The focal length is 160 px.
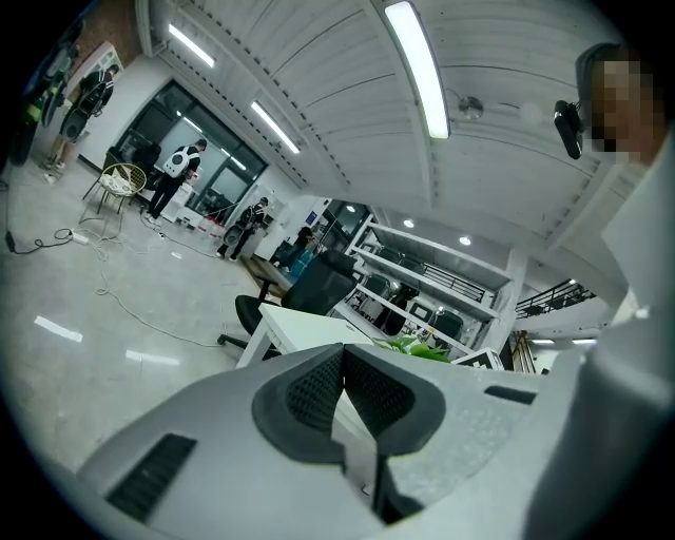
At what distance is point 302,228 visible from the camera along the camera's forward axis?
4445 mm

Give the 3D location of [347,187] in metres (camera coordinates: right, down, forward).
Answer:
(0.166, -1.792, 3.400)

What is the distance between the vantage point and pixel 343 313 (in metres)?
1.83

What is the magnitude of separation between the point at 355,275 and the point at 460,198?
1.94m

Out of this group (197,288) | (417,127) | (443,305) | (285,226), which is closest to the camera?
(417,127)

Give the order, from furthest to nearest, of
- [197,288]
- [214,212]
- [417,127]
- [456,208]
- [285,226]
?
[285,226], [214,212], [456,208], [197,288], [417,127]

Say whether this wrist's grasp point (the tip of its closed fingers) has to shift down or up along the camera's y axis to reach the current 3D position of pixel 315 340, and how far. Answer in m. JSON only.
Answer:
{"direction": "down", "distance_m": 0.173}

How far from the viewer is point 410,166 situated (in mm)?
1986

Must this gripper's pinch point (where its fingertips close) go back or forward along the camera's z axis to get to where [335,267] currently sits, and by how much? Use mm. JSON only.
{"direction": "forward", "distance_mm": 1225}

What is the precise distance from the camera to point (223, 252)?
287.1 centimetres

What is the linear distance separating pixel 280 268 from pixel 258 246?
839mm

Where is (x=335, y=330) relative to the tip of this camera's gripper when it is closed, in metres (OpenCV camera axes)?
(-0.026, 0.225, 0.546)

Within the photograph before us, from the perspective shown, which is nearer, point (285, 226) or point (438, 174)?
point (438, 174)

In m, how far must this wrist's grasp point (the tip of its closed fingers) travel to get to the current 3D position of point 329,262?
1.27

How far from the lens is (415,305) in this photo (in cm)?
162.3

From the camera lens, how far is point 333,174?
3015 mm

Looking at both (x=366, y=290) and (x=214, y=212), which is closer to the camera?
(x=366, y=290)

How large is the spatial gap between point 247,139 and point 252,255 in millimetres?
3015

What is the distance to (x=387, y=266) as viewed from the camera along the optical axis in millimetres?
1880

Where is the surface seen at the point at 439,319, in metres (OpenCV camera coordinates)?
(1.021, 0.548, 1.448)

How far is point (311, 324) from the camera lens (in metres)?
0.57

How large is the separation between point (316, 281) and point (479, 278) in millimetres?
1940

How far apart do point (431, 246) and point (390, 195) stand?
162.6cm

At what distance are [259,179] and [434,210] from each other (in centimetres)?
398.7

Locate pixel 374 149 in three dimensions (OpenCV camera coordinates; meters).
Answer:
(0.524, -1.769, 2.069)

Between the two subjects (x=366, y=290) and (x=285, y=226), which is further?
(x=285, y=226)

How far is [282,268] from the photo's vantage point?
435.0 centimetres
